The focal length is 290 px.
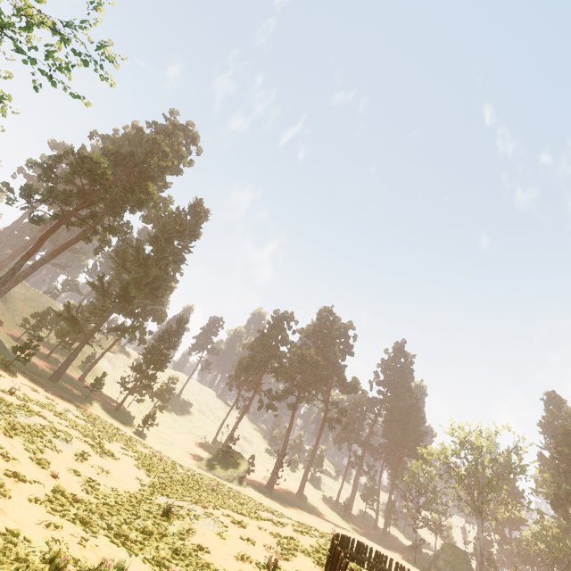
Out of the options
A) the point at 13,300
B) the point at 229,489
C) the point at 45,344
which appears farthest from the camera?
the point at 13,300

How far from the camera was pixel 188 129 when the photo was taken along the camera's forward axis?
49281mm

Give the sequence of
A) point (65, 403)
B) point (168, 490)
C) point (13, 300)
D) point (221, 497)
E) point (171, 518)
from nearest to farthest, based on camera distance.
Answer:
point (171, 518)
point (168, 490)
point (221, 497)
point (65, 403)
point (13, 300)

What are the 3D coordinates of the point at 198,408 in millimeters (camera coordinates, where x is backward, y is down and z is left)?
(-79812, 34294, 24318)

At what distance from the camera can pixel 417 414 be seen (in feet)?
212

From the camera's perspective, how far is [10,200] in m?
26.3

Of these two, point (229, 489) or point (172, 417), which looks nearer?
point (229, 489)

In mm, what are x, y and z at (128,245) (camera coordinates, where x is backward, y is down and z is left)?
(-44656, -6210, 24631)

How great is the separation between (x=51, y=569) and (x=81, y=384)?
1774 inches

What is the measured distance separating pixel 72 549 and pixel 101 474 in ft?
29.9

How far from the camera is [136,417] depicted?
4394cm

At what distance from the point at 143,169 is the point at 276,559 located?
39.6 meters

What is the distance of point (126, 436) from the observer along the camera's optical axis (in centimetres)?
2770

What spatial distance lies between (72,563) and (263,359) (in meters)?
47.6

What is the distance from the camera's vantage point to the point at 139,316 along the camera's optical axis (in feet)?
136

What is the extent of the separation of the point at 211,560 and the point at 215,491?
1653 centimetres

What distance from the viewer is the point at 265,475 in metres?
54.0

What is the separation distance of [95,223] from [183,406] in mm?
54804

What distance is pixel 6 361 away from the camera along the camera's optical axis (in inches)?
1039

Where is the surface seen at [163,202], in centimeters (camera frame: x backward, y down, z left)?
(-4253, -1229, 1814)

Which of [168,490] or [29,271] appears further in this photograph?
[29,271]

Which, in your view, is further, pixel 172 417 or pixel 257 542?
pixel 172 417

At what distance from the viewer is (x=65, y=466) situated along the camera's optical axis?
13406mm
